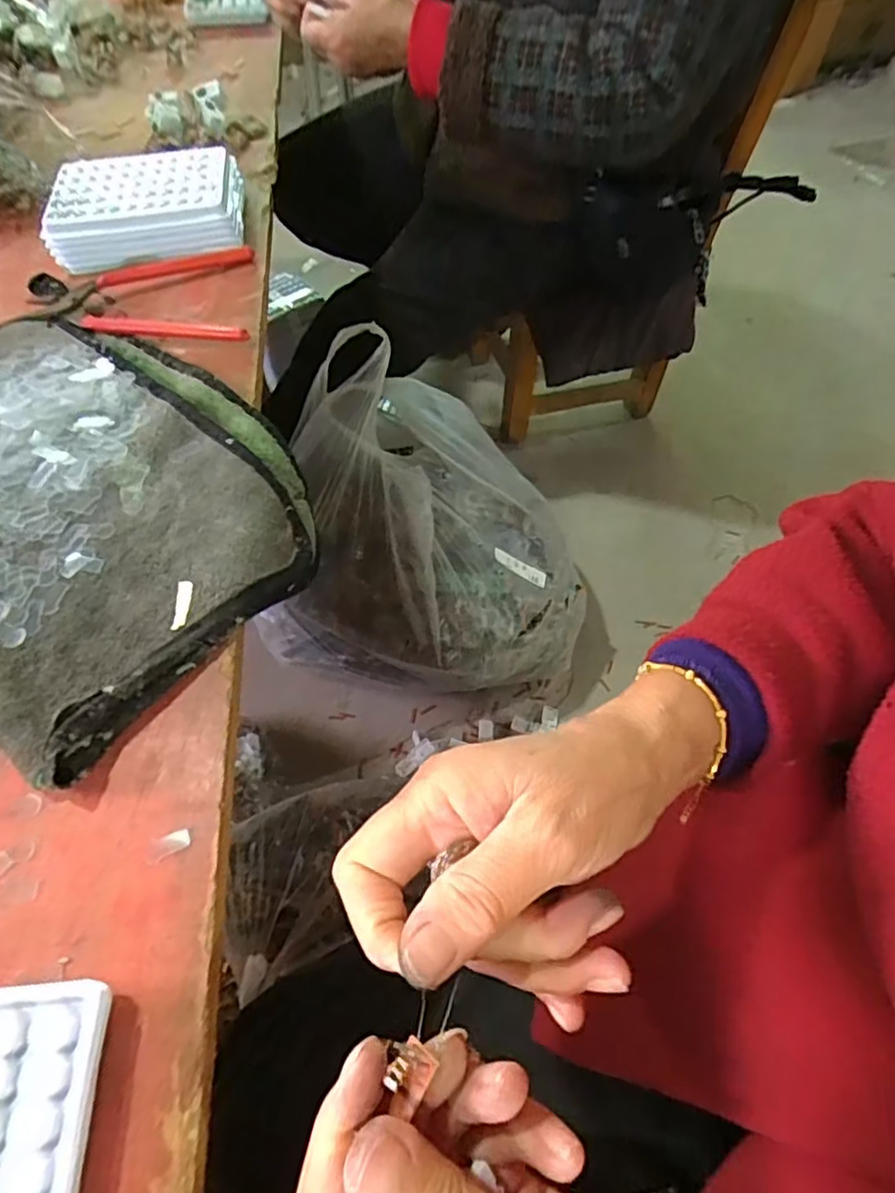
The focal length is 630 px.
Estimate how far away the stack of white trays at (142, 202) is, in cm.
45.8
